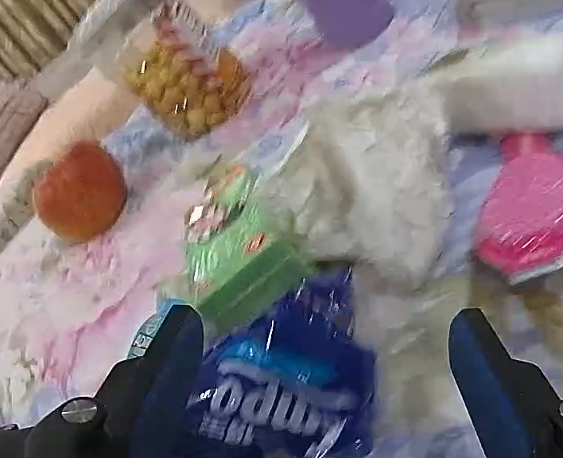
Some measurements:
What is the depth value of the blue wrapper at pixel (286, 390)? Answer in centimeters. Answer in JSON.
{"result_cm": 13.5}
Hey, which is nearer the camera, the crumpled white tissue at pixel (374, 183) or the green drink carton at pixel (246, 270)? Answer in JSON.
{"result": "crumpled white tissue"}
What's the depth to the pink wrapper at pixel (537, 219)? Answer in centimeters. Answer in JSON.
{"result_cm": 15.4}
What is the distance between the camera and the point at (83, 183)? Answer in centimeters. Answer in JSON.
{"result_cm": 41.0}
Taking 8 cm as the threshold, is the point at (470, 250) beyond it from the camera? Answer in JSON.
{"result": true}
